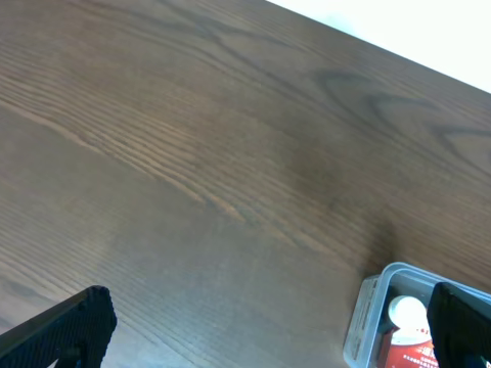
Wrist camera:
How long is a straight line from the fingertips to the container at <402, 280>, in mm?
300 mm

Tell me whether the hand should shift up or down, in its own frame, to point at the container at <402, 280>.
down

